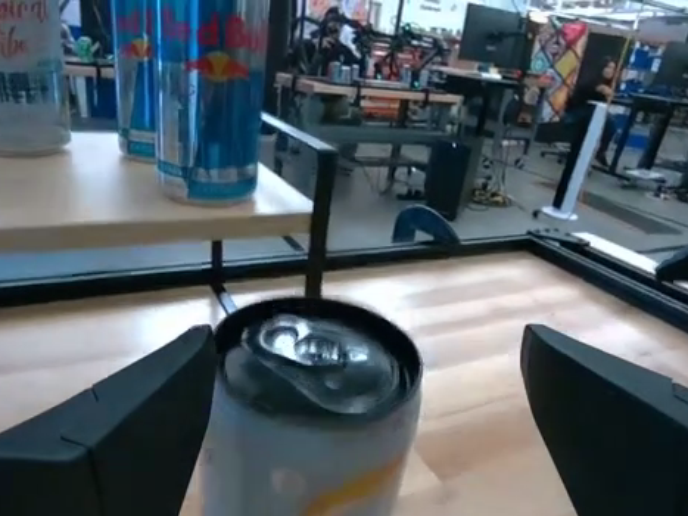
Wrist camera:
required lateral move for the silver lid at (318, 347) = Left
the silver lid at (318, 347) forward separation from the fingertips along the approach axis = 1 inch
